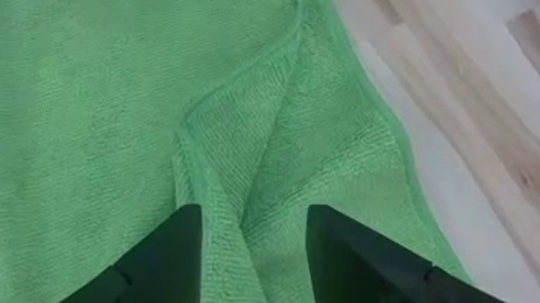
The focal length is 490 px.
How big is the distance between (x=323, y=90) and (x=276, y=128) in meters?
0.032

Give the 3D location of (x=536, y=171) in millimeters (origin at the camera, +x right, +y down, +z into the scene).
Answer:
(129, 10, 259)

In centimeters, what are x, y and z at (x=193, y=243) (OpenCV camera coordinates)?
(-1.4, 1.6, 8.6)

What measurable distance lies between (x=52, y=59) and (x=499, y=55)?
0.233 meters

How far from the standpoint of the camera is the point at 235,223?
0.704 feet

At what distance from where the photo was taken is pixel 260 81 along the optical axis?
0.245 m

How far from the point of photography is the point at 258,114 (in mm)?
241

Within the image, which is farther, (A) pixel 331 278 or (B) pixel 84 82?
(B) pixel 84 82

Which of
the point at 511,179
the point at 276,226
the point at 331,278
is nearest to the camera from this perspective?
the point at 331,278

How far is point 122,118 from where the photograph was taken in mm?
238

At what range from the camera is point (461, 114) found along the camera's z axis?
262mm

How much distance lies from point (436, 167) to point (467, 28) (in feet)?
0.265

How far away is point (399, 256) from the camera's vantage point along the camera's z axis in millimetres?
82

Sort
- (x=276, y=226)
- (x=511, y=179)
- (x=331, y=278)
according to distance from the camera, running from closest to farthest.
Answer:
(x=331, y=278) → (x=276, y=226) → (x=511, y=179)

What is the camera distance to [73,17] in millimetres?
248

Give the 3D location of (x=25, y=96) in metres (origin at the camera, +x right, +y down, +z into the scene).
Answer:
(-0.123, -0.028, 0.234)

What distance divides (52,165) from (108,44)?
0.069 meters

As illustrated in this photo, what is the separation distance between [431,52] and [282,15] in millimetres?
80

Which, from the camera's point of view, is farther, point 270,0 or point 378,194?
point 270,0

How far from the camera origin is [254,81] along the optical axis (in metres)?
0.245

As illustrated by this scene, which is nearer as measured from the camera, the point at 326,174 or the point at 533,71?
the point at 326,174

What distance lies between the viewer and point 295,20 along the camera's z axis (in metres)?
0.258

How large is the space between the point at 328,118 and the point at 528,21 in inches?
4.96
